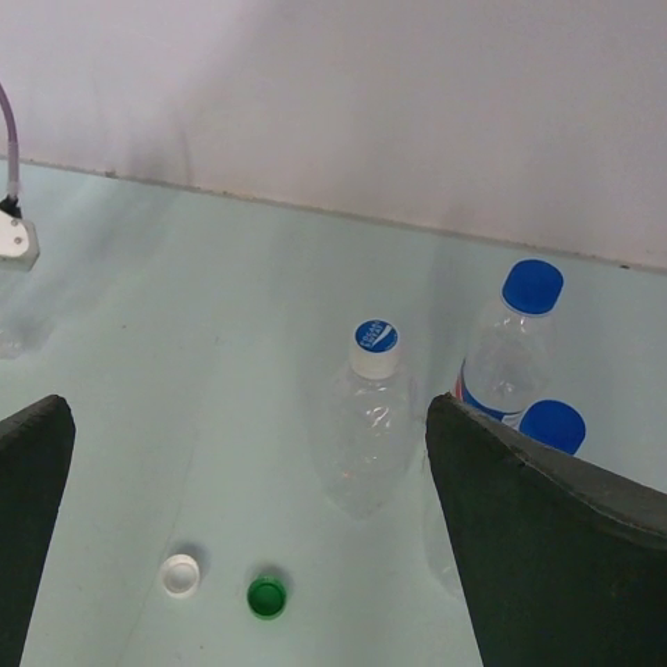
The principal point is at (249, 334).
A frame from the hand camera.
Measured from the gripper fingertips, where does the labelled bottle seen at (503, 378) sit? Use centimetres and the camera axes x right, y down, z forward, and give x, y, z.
[16.1, 1.0, 22.7]

